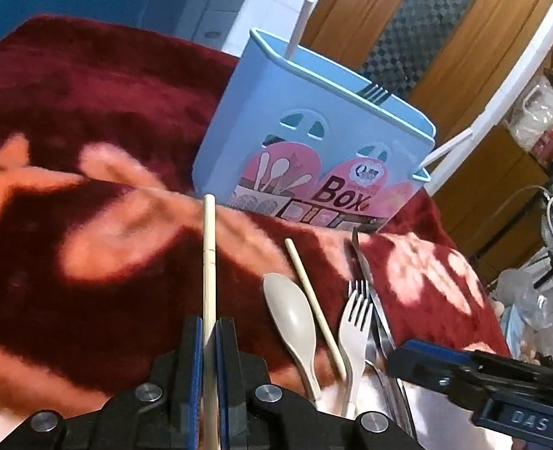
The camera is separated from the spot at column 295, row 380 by 16 cm.
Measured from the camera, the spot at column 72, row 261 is 14 cm away.
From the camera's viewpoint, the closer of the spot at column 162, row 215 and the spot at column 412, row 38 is the spot at column 162, row 215.
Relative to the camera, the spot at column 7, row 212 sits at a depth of 13 cm.
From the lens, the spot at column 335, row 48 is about 135 cm away.
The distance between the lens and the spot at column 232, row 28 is 139 cm.
